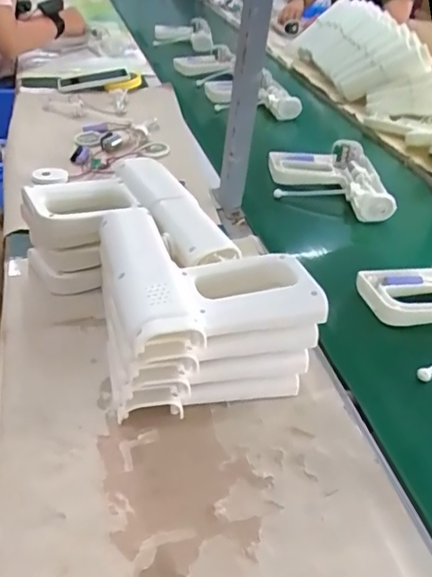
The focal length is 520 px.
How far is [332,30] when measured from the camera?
151.7cm

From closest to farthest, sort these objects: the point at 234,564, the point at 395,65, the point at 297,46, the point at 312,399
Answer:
the point at 234,564 → the point at 312,399 → the point at 395,65 → the point at 297,46

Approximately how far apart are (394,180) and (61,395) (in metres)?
0.815

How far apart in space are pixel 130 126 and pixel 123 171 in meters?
0.379

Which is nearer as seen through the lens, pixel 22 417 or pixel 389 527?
pixel 389 527

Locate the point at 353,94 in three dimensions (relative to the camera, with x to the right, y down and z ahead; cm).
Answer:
(33.9, -47.9, 129.1)

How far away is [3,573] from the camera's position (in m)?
0.384

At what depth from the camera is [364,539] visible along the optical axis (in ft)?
1.373

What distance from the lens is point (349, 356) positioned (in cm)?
67.7

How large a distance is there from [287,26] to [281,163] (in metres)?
1.122

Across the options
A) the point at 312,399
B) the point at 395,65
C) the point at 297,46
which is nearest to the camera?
the point at 312,399

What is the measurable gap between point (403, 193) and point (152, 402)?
0.766 m

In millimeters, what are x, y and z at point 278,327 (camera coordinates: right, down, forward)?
(57, 35, 479)

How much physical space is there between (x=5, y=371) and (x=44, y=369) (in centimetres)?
3.8

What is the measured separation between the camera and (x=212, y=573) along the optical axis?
0.395 meters

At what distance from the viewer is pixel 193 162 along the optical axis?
116.3 centimetres

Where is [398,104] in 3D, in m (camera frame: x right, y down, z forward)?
(0.405, -0.408, 1.159)

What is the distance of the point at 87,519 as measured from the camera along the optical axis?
42.1 cm

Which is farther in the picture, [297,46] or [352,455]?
[297,46]

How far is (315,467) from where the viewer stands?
0.467 m

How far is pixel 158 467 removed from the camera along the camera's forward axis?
1.523ft

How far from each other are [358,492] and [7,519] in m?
0.290

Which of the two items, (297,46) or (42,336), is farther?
(297,46)
